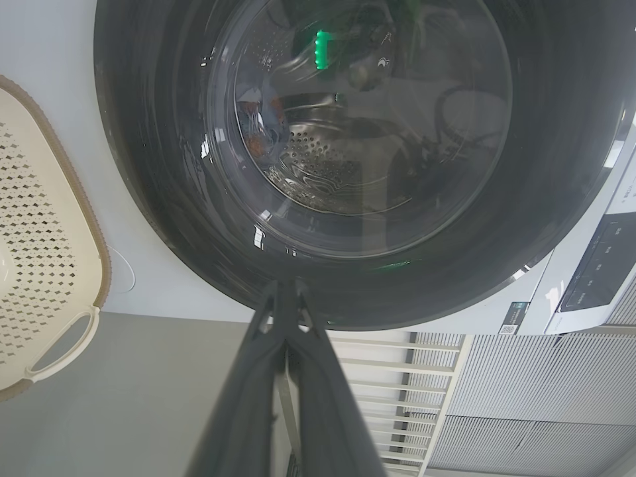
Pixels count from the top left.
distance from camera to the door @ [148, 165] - 13 in
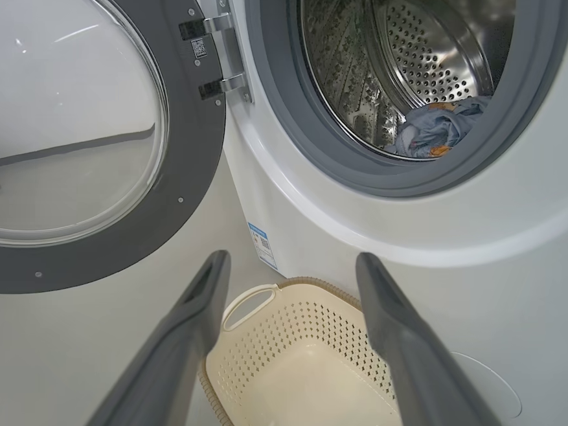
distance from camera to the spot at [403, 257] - 14 in
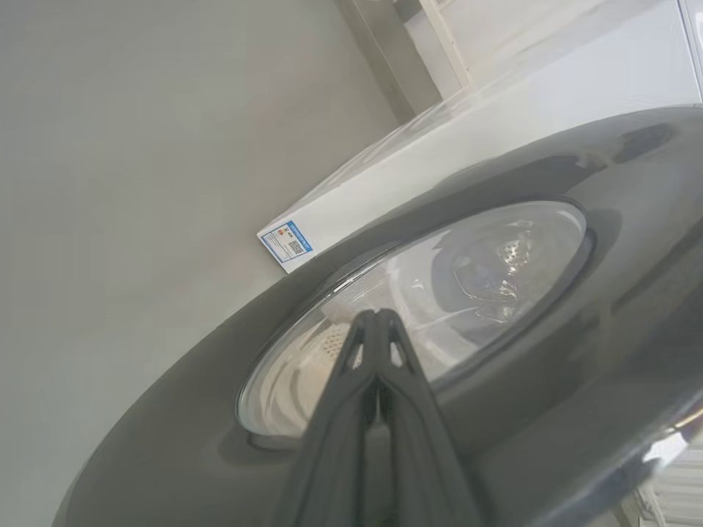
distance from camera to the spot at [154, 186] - 24 in
